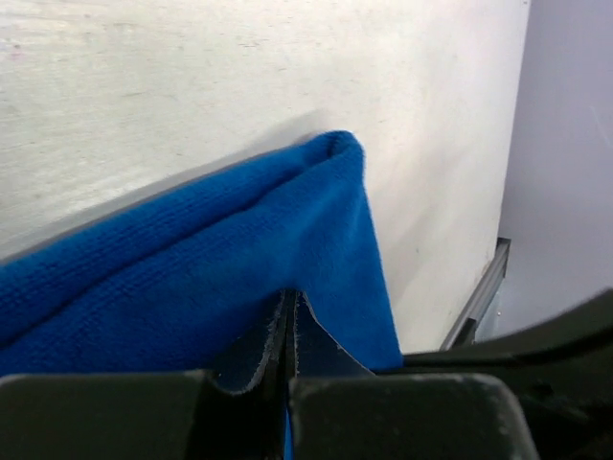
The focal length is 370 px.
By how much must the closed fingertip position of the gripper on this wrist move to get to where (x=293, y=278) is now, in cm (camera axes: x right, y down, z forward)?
(0.1, -0.7, -0.2)

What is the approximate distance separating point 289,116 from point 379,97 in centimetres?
7.3

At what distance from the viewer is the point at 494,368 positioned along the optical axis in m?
0.169

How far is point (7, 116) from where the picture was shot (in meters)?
0.077

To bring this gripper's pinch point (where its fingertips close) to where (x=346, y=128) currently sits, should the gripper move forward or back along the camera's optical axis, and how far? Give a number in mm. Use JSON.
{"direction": "forward", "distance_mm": 30}

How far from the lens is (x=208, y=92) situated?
0.376ft

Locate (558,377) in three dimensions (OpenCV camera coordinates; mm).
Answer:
(100, 58, 150)

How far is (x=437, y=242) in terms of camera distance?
0.328 meters

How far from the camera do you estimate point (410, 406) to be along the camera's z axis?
32 mm

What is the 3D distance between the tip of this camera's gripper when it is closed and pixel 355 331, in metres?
0.046

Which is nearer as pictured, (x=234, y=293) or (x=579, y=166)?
(x=234, y=293)

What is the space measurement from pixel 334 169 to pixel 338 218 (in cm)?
2.1

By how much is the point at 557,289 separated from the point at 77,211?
70.0 cm

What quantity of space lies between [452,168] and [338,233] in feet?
0.658

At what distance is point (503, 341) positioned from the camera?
0.582 ft

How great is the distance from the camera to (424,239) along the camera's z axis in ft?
0.985

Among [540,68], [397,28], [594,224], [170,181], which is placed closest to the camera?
[170,181]

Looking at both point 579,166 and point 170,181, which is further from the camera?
point 579,166

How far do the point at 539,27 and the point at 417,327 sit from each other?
16.66 inches

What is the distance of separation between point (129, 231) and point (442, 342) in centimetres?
39.9

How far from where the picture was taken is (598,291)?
0.575 metres

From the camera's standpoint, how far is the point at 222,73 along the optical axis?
11.7 centimetres

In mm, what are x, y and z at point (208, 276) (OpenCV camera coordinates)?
(-32, 13, 115)

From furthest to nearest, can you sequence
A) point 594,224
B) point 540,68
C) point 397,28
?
1. point 594,224
2. point 540,68
3. point 397,28

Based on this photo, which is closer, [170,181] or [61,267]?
[61,267]

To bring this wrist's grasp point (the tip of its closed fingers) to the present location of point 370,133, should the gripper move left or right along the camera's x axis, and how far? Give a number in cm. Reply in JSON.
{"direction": "right", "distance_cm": 3.8}

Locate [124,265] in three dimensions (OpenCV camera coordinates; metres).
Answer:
(-0.050, 0.009, 0.098)
